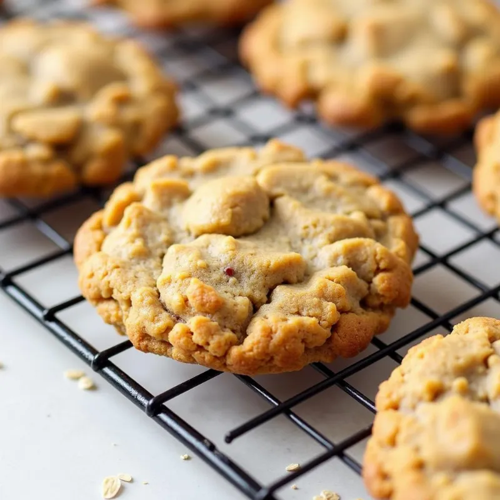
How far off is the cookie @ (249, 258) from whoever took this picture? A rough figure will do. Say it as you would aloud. two hundred eighty-four millimetres
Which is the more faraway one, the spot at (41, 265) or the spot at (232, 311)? the spot at (41, 265)
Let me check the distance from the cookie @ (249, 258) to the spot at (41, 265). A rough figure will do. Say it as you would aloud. sixty-eight millimetres
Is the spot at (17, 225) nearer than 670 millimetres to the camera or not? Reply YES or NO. YES
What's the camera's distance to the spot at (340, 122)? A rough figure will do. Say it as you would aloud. three hundred sixty-five millimetres
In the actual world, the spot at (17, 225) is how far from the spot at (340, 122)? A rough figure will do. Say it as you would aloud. ninety-nine millimetres
